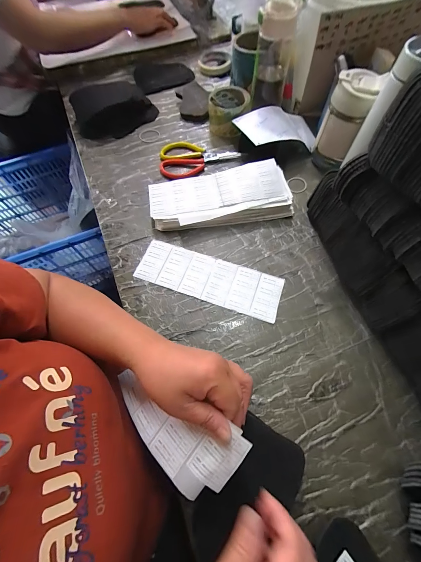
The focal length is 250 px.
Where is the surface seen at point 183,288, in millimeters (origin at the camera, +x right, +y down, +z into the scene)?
(-46, 13, 434)

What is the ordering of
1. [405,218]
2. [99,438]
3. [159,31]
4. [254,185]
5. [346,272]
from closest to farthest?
[99,438] < [405,218] < [346,272] < [254,185] < [159,31]

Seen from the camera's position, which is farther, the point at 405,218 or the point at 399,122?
the point at 405,218

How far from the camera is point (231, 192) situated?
0.482 m

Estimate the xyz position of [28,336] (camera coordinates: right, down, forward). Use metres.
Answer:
(-0.193, 0.059, 0.268)

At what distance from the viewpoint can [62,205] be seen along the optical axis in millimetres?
1004

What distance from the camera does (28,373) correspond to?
221 millimetres

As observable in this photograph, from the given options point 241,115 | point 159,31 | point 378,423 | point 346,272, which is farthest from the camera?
point 159,31

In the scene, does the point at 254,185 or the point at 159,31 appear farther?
the point at 159,31

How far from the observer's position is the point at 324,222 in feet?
1.482

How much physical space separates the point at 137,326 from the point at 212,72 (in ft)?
2.414

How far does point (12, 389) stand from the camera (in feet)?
0.670

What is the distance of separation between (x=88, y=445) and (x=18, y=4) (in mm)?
842

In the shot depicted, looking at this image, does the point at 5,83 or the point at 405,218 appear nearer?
the point at 405,218

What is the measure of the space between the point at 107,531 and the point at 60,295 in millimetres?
246

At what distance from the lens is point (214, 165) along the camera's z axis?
555 mm

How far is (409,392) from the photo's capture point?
1.182 ft

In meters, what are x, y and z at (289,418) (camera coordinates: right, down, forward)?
(0.110, 0.191, 0.350)

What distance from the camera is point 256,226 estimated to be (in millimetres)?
489

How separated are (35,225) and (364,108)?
105.2 centimetres

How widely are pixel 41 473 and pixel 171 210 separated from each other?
39.5 centimetres

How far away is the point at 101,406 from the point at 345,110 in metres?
0.577

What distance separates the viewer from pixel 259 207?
47.0 cm
